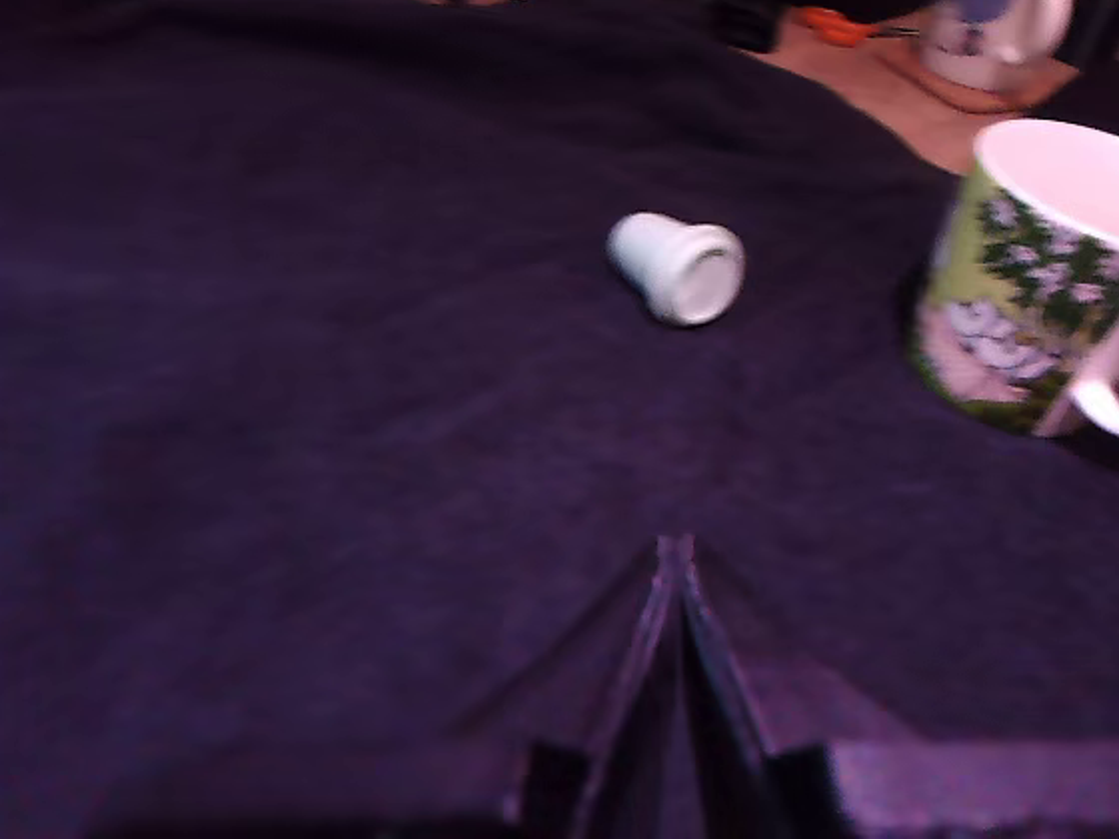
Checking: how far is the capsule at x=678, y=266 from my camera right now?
That's 30.0 centimeters.
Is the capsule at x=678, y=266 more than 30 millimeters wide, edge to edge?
Yep.
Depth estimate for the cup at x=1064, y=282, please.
It's roughly 26.7 centimeters from the lens.
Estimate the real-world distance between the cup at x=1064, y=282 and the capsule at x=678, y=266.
They're about 11.7 centimeters apart.
